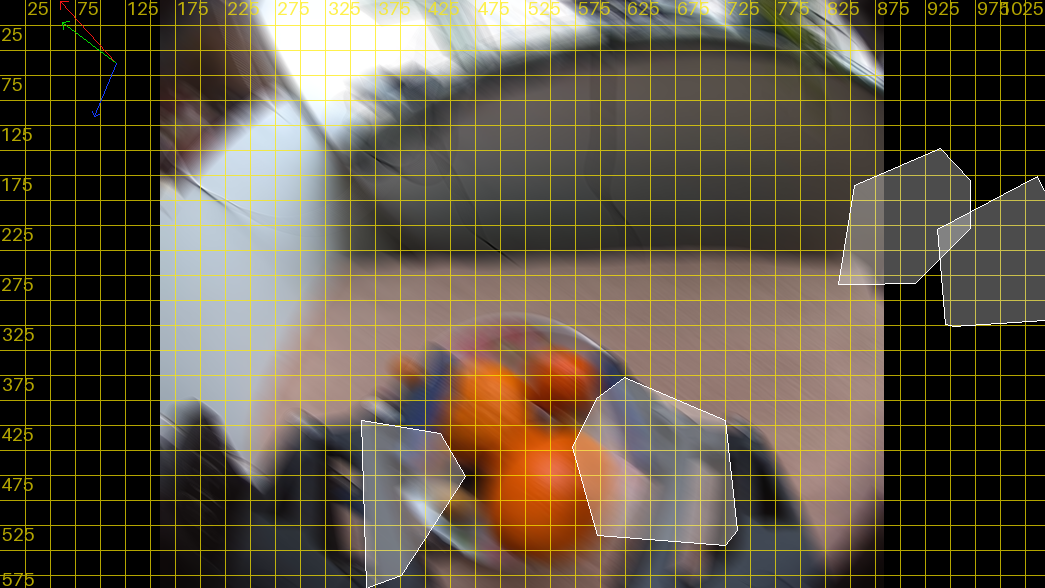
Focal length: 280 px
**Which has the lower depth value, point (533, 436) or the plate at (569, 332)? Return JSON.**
{"value": "point (533, 436)"}

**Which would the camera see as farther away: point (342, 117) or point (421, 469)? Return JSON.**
{"value": "point (342, 117)"}

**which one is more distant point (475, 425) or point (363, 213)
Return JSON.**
{"value": "point (363, 213)"}

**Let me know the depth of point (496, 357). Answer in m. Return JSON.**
{"value_m": 0.213}

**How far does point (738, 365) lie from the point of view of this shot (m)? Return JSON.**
{"value_m": 0.150}

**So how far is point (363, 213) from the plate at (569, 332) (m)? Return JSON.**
{"value_m": 0.539}

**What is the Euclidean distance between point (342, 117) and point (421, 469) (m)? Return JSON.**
{"value_m": 0.621}

